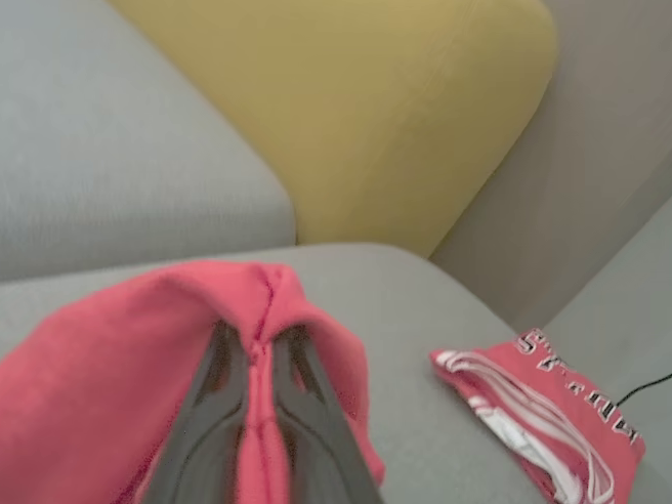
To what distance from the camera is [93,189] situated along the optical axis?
491 mm

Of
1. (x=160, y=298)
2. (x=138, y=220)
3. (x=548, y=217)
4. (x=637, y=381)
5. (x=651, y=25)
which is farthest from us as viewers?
(x=637, y=381)

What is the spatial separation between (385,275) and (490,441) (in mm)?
223

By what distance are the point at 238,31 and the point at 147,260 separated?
19.26 inches

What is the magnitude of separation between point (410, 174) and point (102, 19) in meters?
0.619

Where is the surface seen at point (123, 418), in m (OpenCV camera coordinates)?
(-0.051, 0.040, 0.112)

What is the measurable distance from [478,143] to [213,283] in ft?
2.405

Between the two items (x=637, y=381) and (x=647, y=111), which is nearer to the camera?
(x=647, y=111)

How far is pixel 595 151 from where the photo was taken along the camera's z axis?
799mm

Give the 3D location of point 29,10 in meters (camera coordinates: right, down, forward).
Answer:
(-0.474, -0.379, 0.734)

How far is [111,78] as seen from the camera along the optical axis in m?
0.671

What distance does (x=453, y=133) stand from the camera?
2.333 feet

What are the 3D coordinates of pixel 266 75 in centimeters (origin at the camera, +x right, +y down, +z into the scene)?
(-11.0, -27.5, 79.5)

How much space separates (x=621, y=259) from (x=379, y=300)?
25.71 inches

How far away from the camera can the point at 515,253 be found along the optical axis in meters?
0.887

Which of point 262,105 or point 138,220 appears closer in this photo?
point 138,220

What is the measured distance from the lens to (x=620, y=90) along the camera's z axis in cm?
77.3

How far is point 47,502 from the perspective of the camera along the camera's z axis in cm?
12.4

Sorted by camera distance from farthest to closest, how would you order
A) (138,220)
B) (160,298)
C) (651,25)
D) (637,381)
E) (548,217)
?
(637,381), (548,217), (651,25), (138,220), (160,298)

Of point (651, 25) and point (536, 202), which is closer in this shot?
point (651, 25)

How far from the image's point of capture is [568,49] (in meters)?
0.812

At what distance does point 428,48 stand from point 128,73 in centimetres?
42.1

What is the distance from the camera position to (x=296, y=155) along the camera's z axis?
75.8 cm
